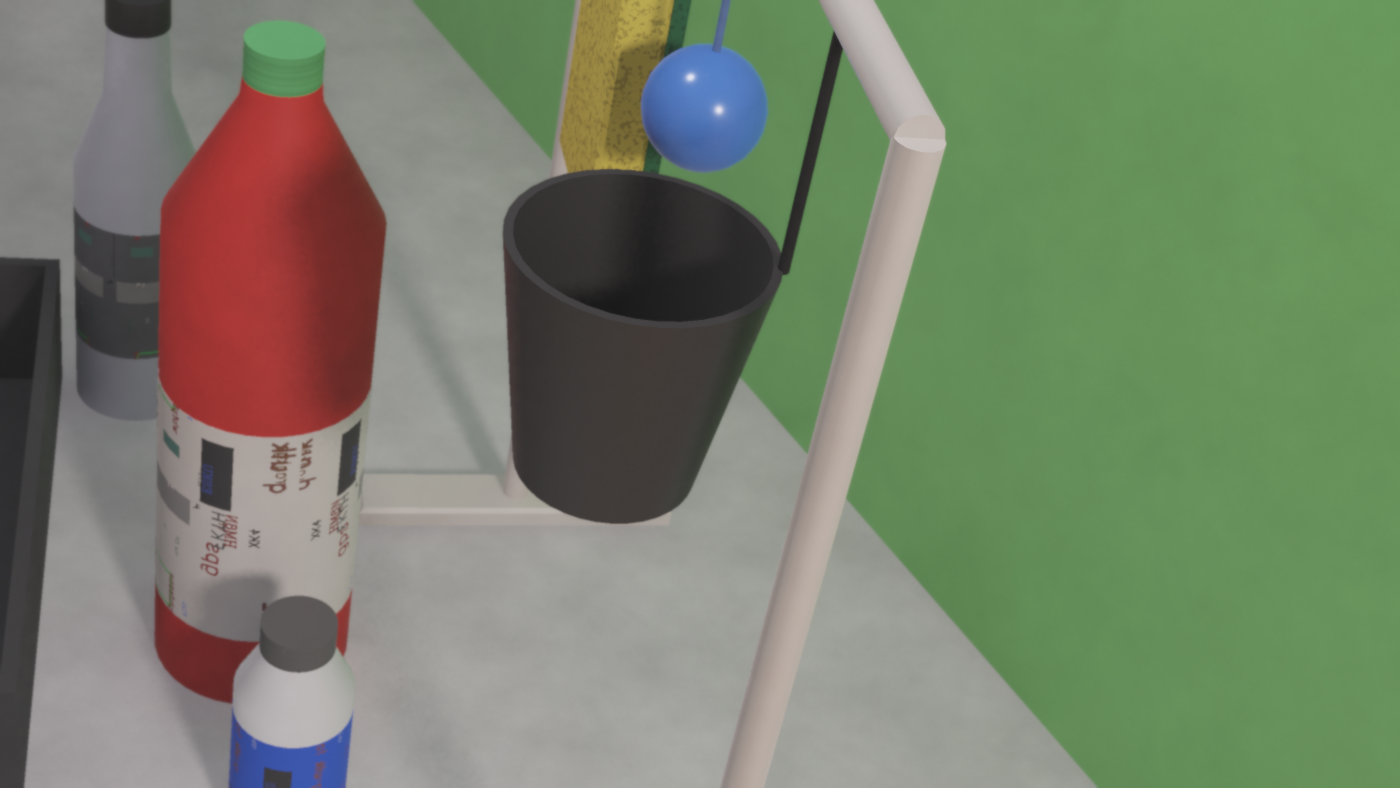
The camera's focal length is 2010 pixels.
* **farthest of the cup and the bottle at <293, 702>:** The bottle
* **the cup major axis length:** 4.2 inches
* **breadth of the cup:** 2.9 inches
